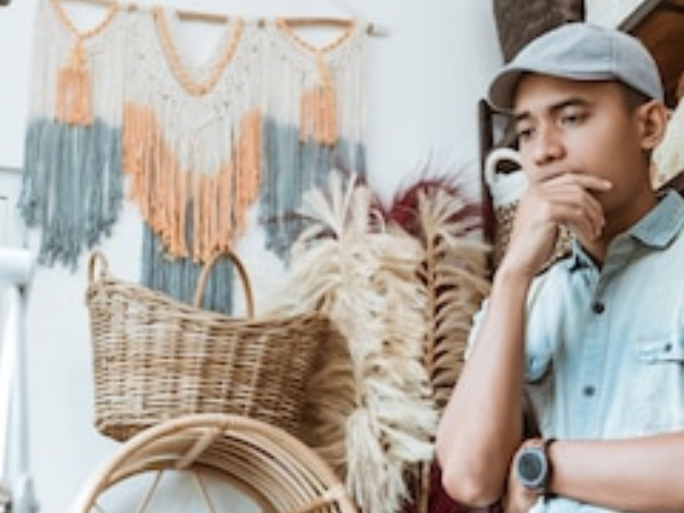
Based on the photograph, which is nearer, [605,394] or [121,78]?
[605,394]

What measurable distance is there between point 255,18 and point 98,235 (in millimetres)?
659

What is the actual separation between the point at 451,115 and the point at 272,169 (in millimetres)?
462

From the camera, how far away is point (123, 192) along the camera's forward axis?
10.2ft

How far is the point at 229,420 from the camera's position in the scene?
264cm

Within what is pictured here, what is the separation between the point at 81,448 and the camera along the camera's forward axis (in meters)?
2.91

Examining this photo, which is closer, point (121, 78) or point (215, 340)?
point (215, 340)

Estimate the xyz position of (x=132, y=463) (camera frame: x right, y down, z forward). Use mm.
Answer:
(-406, 401, 2761)

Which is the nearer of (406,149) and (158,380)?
(158,380)

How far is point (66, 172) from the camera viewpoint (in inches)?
121

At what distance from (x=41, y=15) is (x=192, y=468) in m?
1.06

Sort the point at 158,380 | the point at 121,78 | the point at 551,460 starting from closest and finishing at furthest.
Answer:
the point at 551,460 < the point at 158,380 < the point at 121,78

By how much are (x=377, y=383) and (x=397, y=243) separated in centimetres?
30

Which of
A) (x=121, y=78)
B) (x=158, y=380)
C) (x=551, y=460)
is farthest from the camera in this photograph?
(x=121, y=78)

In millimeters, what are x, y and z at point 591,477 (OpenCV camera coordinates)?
(228, 203, 1342)

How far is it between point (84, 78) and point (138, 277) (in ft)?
1.50

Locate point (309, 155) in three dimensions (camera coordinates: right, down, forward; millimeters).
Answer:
(-75, -225, 3258)

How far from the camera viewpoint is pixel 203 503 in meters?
2.94

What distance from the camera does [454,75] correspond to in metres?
3.44

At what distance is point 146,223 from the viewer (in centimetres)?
311

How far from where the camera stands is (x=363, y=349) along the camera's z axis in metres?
2.84

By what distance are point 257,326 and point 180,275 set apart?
41cm

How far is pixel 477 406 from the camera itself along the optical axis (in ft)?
4.79
